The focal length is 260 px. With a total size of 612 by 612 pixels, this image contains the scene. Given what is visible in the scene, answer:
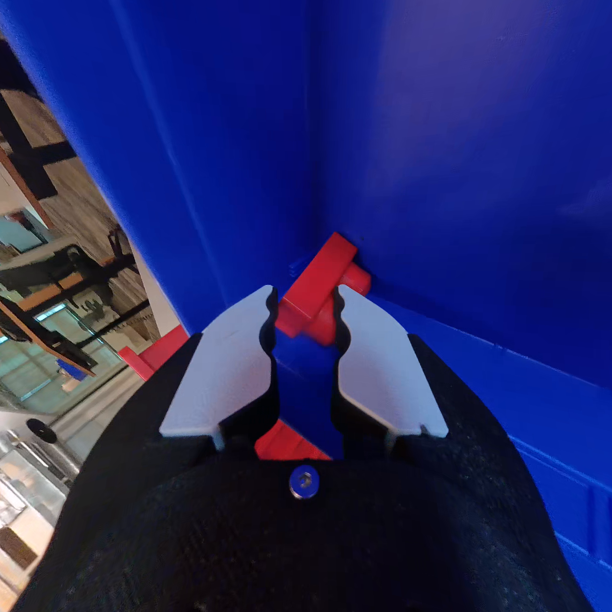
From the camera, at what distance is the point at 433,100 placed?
0.328ft

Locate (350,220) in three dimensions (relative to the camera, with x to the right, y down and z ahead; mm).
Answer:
(27, -52, 155)

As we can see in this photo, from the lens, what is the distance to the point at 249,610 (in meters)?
0.036

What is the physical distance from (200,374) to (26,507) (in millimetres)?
5841

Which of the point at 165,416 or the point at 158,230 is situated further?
the point at 158,230

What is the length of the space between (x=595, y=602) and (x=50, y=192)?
2.019m

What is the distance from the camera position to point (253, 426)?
71 millimetres

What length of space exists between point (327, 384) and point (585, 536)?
11.2 cm

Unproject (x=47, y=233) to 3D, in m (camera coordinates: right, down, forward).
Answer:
(-4.931, -1.384, 4.900)

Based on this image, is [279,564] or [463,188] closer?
[279,564]

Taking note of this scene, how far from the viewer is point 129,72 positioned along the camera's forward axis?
75 millimetres

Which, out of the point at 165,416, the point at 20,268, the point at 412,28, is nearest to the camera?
the point at 165,416

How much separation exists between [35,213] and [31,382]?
574.1cm

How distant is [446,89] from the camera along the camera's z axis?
96mm

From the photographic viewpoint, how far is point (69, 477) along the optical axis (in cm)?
488.5

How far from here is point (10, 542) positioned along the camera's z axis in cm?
320.7

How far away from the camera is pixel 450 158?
10.8 cm
